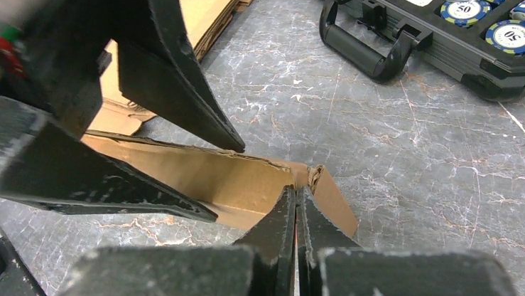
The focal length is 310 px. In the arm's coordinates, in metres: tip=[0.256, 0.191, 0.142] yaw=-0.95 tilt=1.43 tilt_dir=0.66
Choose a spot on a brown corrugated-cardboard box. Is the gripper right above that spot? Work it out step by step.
Brown corrugated-cardboard box: pixel (235, 181)
Going straight down, the gripper lands at: (339, 255)
Error right in the image ~ -0.035 m
Error up in the image ~ 0.013 m
Image right, in the arm's axes = (cos(yaw), sin(yaw)) = (cos(-0.95), sin(-0.95)) = (0.582, -0.813)
Image up, in the arm's axes = (-sin(yaw), cos(yaw)) = (0.813, 0.582)
Move = error right * image right + error up * image up = -0.035 * (0.582, -0.813) + 0.013 * (0.813, 0.582) = (-0.010, 0.036) m
New position = tip + move = (0.256, 0.191) + (-0.010, 0.036) = (0.246, 0.227) m
Distance to move = sqrt((-0.010)**2 + 0.036**2) = 0.037 m
Lined up (within 0.02 m)? 0.037 >= 0.02, so no
